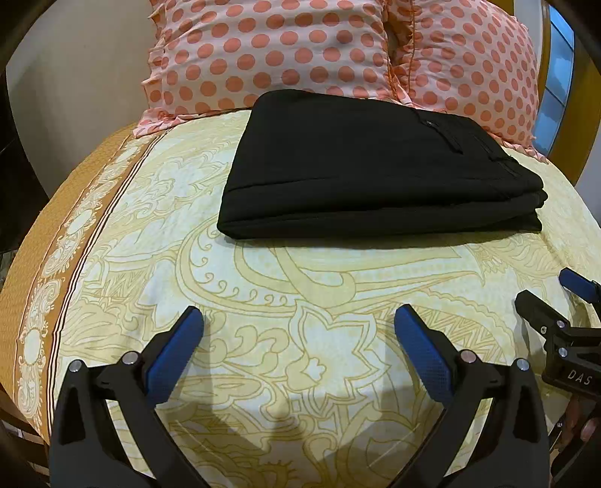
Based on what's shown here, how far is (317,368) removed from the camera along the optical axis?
0.316ft

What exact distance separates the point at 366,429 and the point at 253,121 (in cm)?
25.3

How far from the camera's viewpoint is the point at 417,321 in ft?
0.287

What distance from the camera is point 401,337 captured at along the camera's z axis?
96 mm

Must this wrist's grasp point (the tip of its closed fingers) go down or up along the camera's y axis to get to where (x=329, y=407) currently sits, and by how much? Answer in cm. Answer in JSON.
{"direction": "down", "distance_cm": 3.6}

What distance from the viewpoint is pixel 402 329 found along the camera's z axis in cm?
9.7

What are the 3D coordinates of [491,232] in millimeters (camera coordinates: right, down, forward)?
(165, -12, 148)

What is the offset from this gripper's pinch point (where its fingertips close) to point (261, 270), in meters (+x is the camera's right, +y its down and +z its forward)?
(-0.021, -0.021, 0.000)

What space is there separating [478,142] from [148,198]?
1.252 feet

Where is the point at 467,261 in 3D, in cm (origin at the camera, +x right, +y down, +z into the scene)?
(11.7, 1.0, 13.0)

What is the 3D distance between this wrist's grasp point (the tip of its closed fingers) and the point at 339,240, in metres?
0.048

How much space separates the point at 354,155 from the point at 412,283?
11.0cm

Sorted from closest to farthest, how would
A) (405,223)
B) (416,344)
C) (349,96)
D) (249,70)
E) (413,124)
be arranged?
1. (416,344)
2. (405,223)
3. (413,124)
4. (249,70)
5. (349,96)

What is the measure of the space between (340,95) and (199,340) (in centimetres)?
37.4

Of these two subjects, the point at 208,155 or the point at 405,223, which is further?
the point at 208,155

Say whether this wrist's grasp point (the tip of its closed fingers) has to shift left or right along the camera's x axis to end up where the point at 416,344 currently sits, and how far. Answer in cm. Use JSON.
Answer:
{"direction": "right", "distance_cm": 4.9}

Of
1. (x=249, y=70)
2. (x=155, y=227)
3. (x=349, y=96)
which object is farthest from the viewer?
(x=349, y=96)

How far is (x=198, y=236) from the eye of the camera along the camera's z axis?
148 mm

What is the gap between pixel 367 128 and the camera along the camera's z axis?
202mm

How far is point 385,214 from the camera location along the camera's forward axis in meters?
0.129

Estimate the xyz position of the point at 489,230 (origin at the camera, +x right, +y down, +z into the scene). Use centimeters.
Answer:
(16.1, -1.4, 14.8)

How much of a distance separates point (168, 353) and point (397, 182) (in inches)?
5.82

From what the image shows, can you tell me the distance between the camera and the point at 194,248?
0.141 metres

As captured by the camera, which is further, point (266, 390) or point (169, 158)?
point (169, 158)

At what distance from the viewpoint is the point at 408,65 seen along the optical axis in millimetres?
311

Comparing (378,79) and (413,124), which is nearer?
(413,124)

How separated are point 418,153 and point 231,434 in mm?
242
